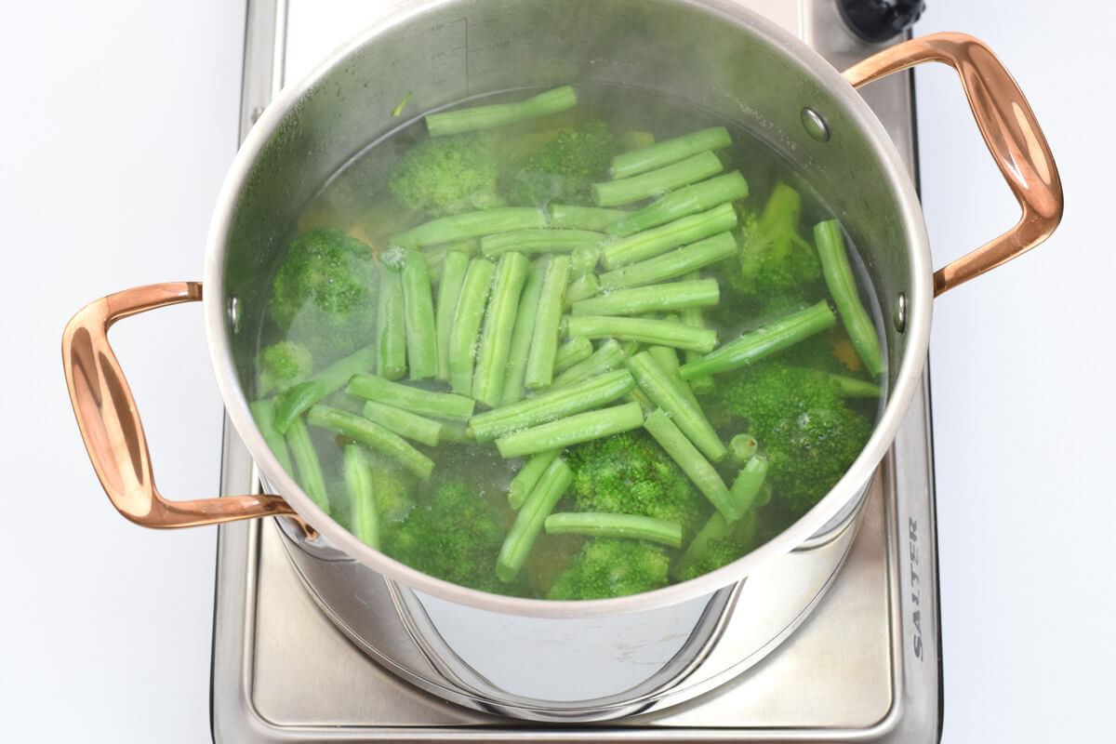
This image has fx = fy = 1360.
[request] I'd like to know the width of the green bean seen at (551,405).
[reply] 1.0 centimeters
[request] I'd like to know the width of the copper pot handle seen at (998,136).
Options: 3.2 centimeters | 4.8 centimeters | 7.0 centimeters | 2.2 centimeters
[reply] 7.0 centimeters
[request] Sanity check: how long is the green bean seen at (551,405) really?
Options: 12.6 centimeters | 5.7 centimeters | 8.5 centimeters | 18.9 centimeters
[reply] 5.7 centimeters
